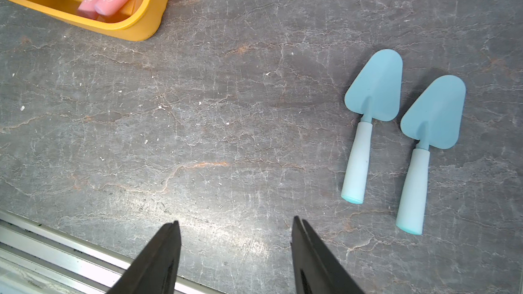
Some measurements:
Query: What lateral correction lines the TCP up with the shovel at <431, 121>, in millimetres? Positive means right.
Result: 272
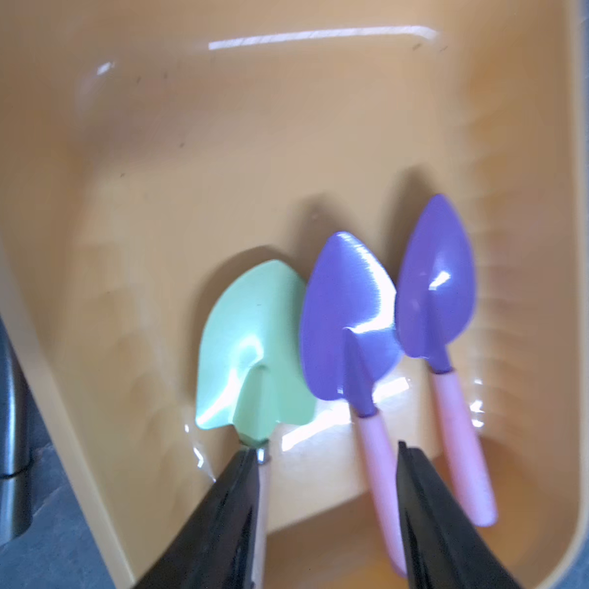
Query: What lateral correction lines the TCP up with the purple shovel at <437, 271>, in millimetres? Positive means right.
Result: 77
